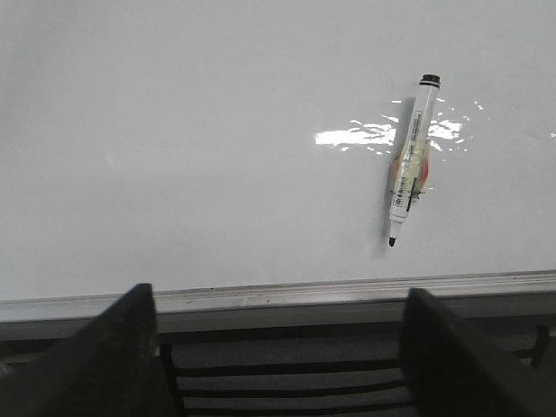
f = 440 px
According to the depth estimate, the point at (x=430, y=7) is 14 inches from the camera.
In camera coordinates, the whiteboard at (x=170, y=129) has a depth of 15 inches.
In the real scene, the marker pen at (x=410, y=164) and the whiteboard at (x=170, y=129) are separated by 8 inches, point to point.
